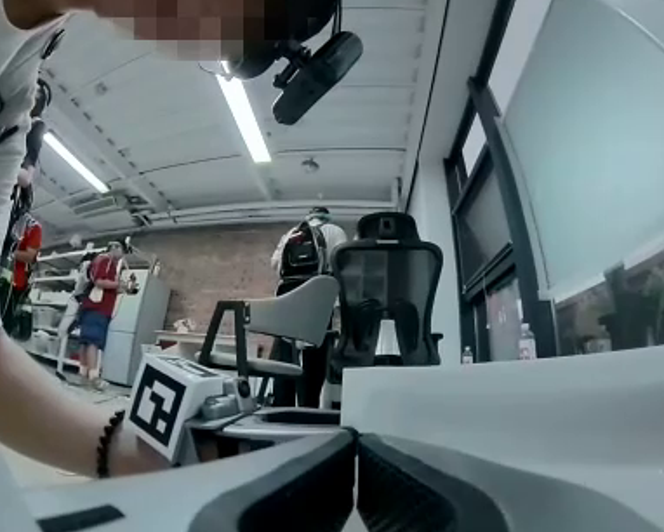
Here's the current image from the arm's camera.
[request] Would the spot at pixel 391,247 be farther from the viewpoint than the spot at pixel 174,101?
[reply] no
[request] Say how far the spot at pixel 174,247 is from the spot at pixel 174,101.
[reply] 208 centimeters
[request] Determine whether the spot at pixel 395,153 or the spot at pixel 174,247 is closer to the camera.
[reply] the spot at pixel 395,153
